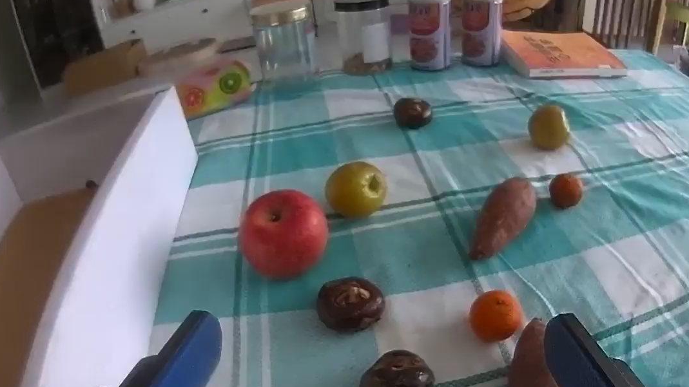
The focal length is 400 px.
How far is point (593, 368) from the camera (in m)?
0.08
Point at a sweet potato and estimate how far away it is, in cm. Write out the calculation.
Position in the image: (508, 207)
Edge pixels: (483, 203), (516, 235)
Apparent size = √((516 - 483)² + (235 - 203)²) = 46 px
True size ≈ 3.6 cm
Distance from the camera = focal length × true size / apparent size = 400 × 3.6 / 46 = 31.3 cm
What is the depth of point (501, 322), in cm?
23.5
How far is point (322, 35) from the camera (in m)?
2.39
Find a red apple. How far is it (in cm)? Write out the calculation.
Position in the image: (282, 233)
Edge pixels: (238, 234), (327, 234)
Apparent size = 327 - 238 = 89 px
True size ≈ 6.5 cm
Distance from the camera = focal length × true size / apparent size = 400 × 6.5 / 89 = 29.2 cm
